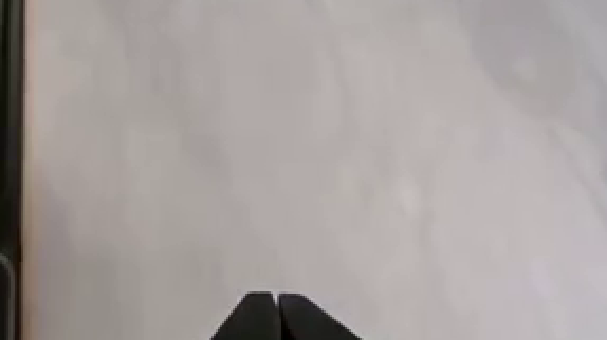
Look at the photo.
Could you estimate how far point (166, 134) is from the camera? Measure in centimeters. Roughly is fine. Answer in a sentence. The camera sees point (166, 134) at a depth of 31 cm.
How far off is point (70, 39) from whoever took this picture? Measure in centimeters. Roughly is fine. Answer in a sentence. From the lens, point (70, 39) is about 36 cm away.
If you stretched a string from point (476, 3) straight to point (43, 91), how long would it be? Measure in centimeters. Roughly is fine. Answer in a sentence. Measured point to point, point (476, 3) and point (43, 91) are 21 cm apart.
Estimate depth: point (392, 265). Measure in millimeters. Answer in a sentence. Looking through the camera, point (392, 265) is about 247 mm away.
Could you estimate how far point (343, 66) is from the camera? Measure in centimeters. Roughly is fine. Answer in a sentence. Along the camera's viewing axis, point (343, 66) is 30 cm out.
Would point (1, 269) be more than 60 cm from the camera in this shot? no
